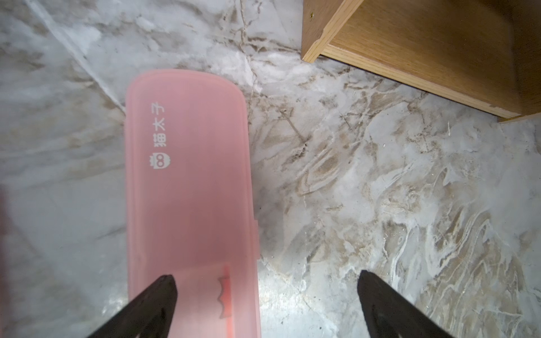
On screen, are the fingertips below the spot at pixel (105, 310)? no
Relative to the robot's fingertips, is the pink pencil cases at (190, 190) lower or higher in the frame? higher
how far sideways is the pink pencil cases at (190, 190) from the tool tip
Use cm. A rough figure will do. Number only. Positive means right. -5
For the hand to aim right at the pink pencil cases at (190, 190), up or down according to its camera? up
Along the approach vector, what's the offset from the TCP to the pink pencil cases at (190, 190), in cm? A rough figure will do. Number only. 4
